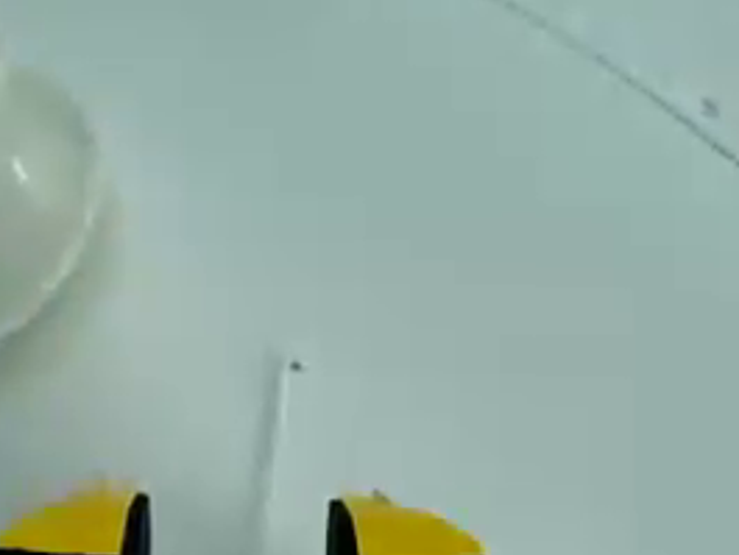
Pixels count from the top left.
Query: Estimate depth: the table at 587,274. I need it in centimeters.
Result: 22.9
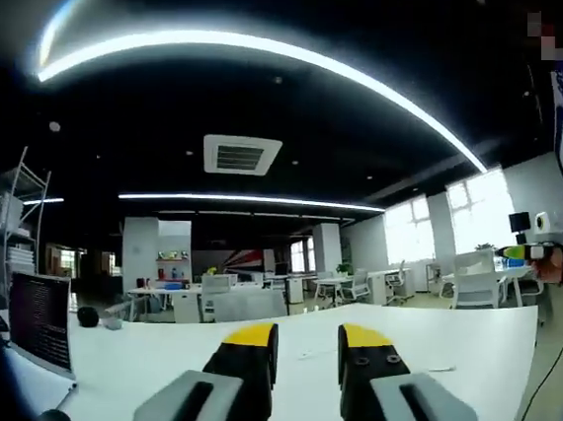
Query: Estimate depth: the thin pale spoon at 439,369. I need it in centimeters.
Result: 25.5
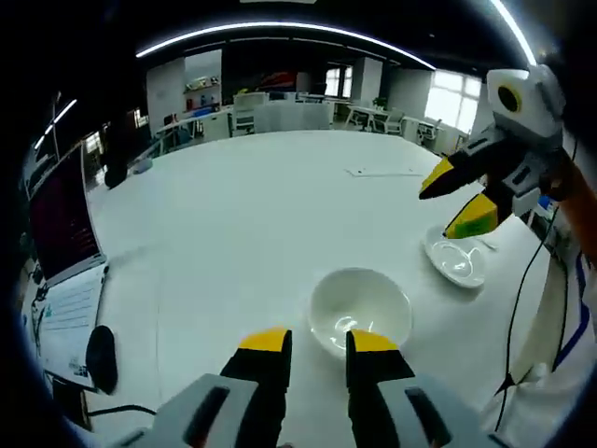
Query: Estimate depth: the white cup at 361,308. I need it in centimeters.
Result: 20.9
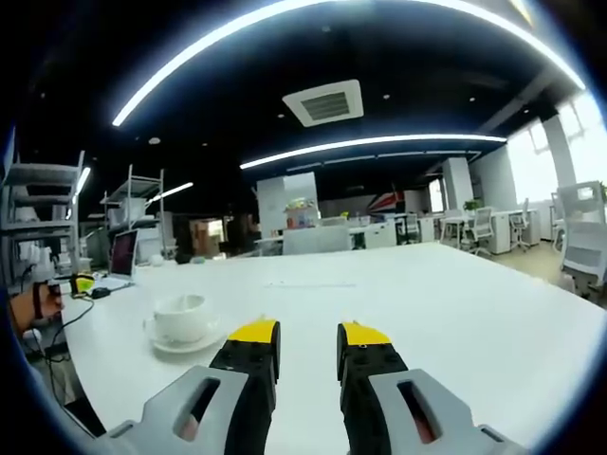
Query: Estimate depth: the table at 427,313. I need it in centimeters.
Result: 28.0
